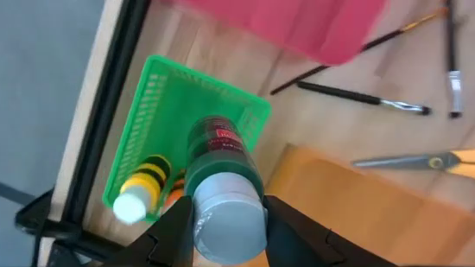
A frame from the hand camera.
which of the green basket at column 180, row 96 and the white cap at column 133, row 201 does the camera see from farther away The green basket sits farther back.
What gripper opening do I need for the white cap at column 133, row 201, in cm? roughly 3.2 centimetres
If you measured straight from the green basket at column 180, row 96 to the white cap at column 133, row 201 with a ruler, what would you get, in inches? Just about 4.9 inches.
